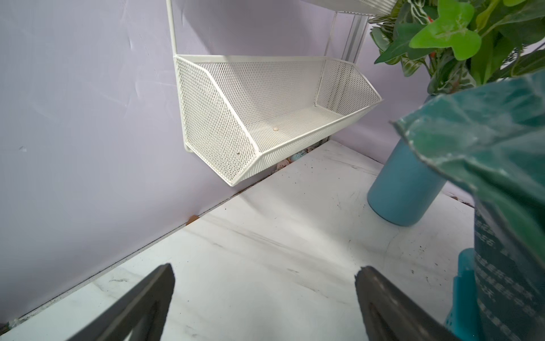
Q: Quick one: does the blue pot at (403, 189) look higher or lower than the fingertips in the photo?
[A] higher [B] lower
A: A
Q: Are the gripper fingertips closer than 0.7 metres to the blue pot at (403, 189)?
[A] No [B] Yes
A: B
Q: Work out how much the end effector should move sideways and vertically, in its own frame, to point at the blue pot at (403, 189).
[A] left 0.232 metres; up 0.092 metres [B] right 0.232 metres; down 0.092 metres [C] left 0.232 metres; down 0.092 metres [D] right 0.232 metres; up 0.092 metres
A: B
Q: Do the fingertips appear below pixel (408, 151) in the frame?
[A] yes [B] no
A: A
